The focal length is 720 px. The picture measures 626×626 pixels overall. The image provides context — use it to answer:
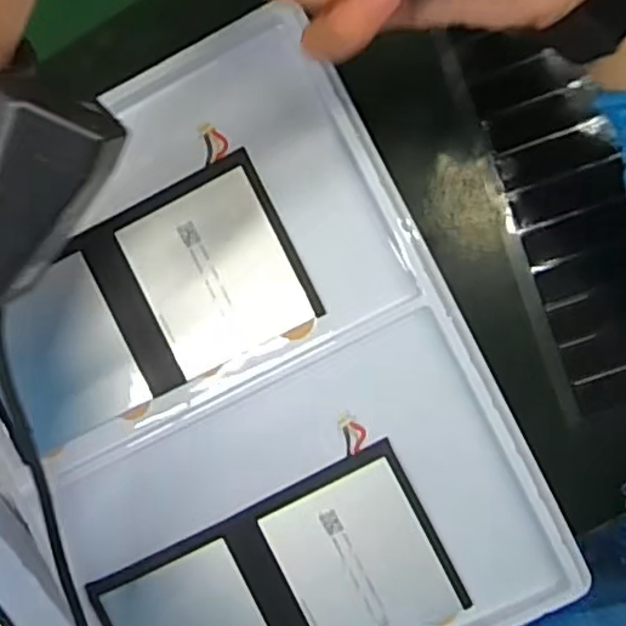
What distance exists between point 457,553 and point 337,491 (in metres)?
0.067

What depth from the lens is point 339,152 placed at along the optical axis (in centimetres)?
35.2

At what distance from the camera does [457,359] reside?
1.138 ft

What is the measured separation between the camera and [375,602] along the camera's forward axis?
358 millimetres

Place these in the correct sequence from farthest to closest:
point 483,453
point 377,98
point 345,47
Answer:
point 377,98 > point 483,453 > point 345,47

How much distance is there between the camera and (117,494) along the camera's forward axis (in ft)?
1.218

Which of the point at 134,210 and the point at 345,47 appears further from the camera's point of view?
the point at 134,210

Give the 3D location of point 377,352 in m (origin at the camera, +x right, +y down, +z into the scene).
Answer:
(0.032, 0.020, 0.358)

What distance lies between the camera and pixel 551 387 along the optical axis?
0.403 m

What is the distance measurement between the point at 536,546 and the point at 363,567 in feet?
0.278

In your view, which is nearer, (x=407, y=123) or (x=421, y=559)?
(x=421, y=559)

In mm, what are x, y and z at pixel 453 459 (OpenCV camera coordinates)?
(69, 72, 353)

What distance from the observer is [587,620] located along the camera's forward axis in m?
0.348

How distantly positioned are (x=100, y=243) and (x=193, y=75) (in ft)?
0.311

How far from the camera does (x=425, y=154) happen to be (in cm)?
41.7

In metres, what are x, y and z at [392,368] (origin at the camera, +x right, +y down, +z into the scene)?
(0.039, 0.027, 0.357)

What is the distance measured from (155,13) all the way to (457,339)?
26.7 centimetres

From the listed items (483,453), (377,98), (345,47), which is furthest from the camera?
(377,98)

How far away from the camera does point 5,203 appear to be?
198mm

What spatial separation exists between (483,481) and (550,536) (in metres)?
0.040

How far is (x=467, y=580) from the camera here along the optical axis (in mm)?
355

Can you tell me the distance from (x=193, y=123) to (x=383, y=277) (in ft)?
0.397

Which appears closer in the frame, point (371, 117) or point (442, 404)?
point (442, 404)
